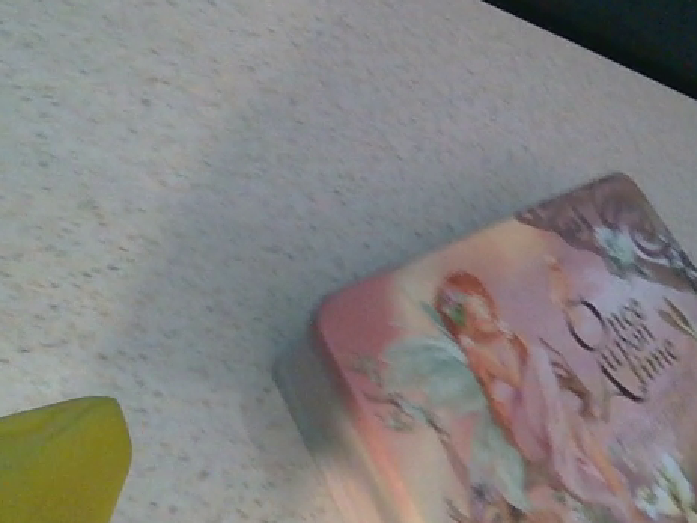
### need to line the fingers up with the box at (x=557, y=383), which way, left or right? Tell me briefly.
Confirmed: right.

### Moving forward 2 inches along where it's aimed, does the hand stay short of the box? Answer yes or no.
yes

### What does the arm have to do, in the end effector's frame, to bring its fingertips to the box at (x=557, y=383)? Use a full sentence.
Move 2.7 inches to the right, 4.9 inches down and 5.7 inches forward.

